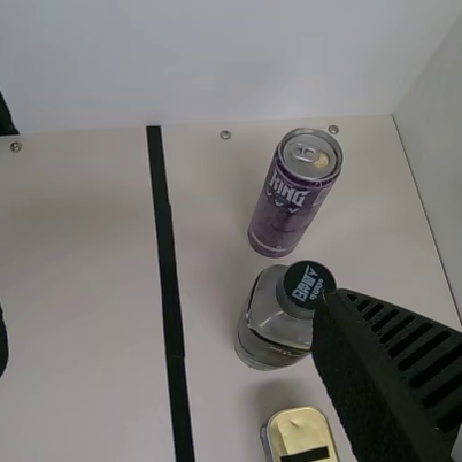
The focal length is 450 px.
**Question:** Do you know how wide the purple can is (centimeters)? Return JSON.
**Answer:** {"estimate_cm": 5.3}

**Question:** For this image, determine the depth of the bottle seen at x=276, y=321. Measure in centimeters. Return JSON.
**Answer:** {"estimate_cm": 33.9}

**Question:** Depth reading at the purple can (centimeters)? Return JSON.
**Answer:** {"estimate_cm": 36.8}

